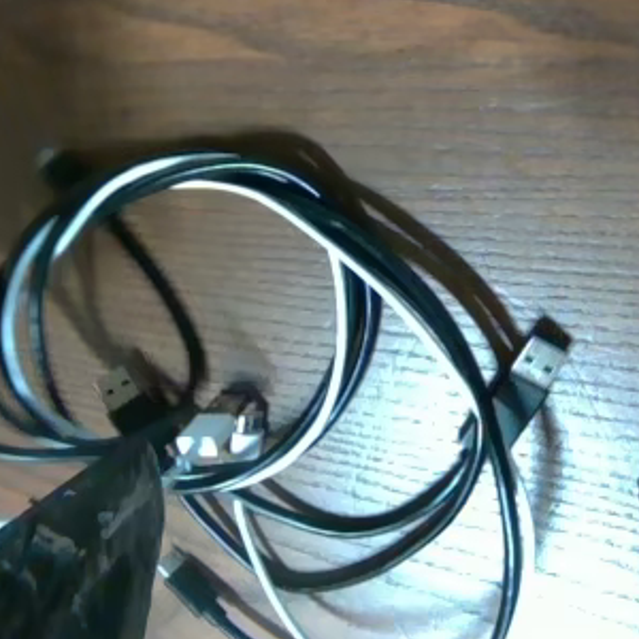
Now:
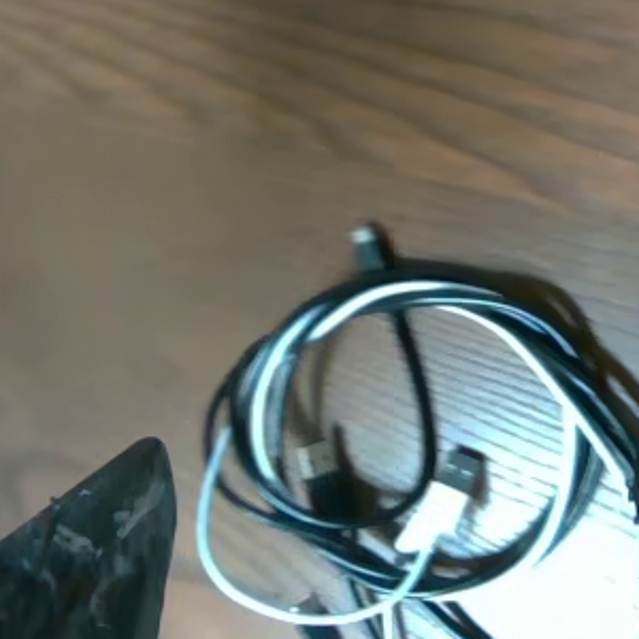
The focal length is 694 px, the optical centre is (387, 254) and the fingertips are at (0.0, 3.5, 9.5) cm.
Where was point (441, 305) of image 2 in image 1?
[181, 182]
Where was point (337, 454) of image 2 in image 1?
[141, 371]
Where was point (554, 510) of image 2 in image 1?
[335, 368]
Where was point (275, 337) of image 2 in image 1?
[11, 267]
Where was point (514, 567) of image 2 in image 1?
[308, 434]
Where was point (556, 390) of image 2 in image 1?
[317, 237]
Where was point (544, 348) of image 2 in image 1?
[292, 197]
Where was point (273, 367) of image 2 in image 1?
[14, 301]
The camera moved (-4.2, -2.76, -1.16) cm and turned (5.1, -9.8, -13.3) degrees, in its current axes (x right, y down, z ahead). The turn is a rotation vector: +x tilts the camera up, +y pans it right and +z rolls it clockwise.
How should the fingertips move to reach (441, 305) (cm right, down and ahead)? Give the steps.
Match in image 1: (181, 182)
Lens distortion: small
Corrected for the turn = (181, 182) rotated by (-5.1, 9.8, 13.3) degrees = (319, 215)
Shift in x = 319 - 441 = -122 px
Pixels from centre = 319 - 387 = -68 px
Depth = (focal length * move right - pixels from centre * move ahead) / shift = (694 * (-4.2) - (-68) * (-1.16)) / (-122) = (-2914.8 - 78.88) / (-122) = -2993.68 / (-122) = 24.5 cm
Right of the camera = (x - centre x) * depth / focal length = (441 - 387) * 24.5 / 694 = 1.9 cm
Down from the camera = (y - centre y) * depth / focal length = (305 - 254) * 24.5 / 694 = 1.8 cm
Offset = (right, down, depth) - fingertips = (1.9, 1.8, 24.5) - (0.0, 3.5, 9.5) = (1.9, -1.7, 15.0) cm
Between the fingers? no
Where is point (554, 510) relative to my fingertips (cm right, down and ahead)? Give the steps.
Match in image 1: (335, 368)
Lens distortion: small
Corrected for the turn = (335, 368) rotated by (-5.1, 9.8, 13.3) degrees = (421, 430)
Shift in x = 421 - 554 = -133 px
Pixels from centre = 421 - 387 = 34 px
Depth = (focal length * move right - pixels from centre * move ahead) / shift = (694 * (-4.2) - 34 * (-1.16)) / (-133) = (-2914.8 - (-39.44)) / (-133) = -2875.36 / (-133) = 21.6 cm
Right of the camera = (x - centre x) * depth / focal length = (554 - 387) * 21.6 / 694 = 5.2 cm
Down from the camera = (y - centre y) * depth / focal length = (510 - 254) * 21.6 / 694 = 8.0 cm
Offset = (right, down, depth) - fingertips = (5.2, 8.0, 21.6) - (0.0, 3.5, 9.5) = (5.2, 4.5, 12.1) cm
Between the fingers? no
